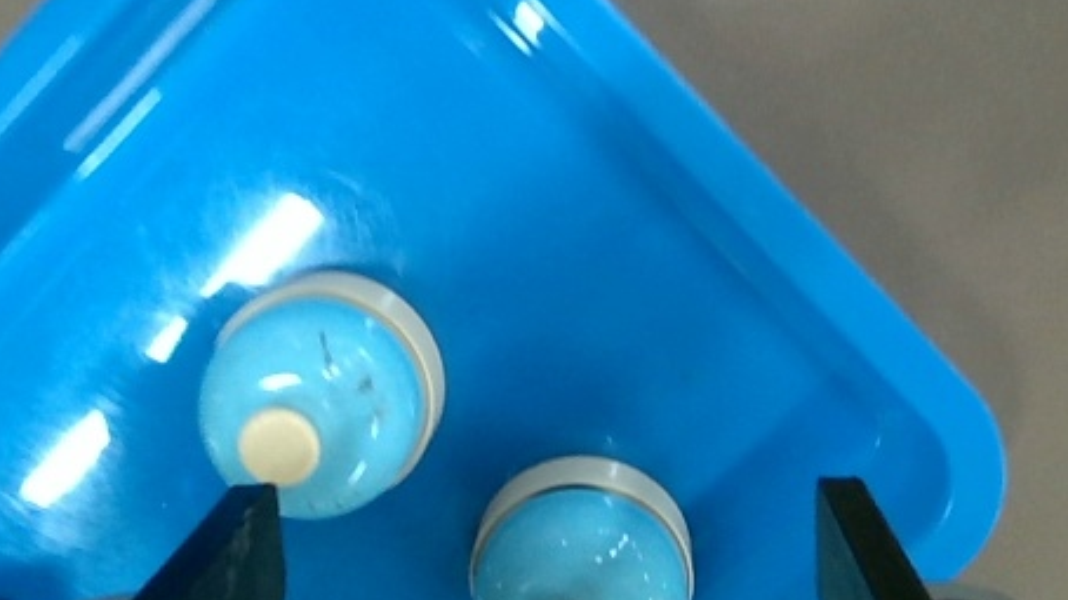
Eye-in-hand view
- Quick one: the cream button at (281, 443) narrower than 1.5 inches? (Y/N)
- Y.
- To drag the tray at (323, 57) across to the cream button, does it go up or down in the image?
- Down.
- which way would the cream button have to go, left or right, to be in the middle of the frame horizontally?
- Right.
